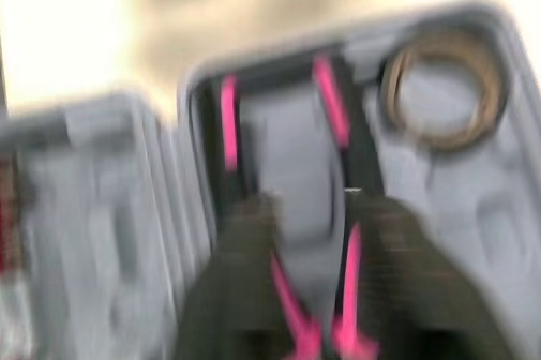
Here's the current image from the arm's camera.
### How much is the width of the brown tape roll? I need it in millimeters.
About 43 millimetres

